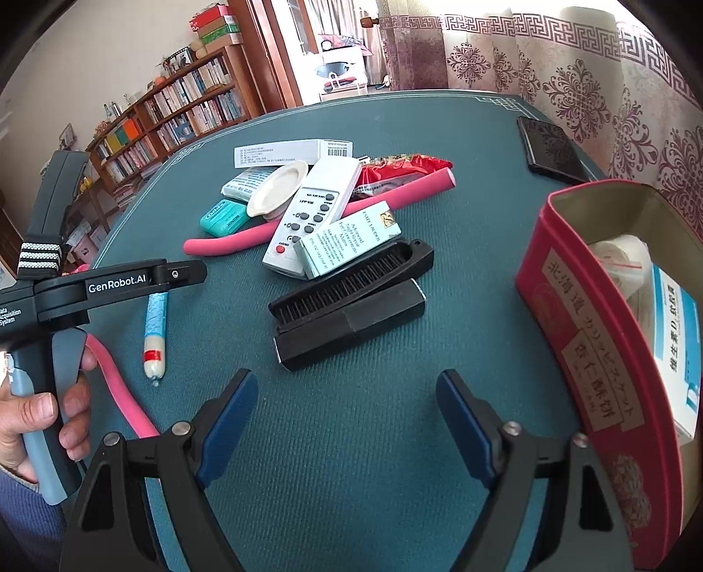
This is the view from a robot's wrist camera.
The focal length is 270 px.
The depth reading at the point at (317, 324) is 13.7 cm.
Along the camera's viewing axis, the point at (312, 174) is 19.2 cm out.
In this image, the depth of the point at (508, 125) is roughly 26.4 cm.
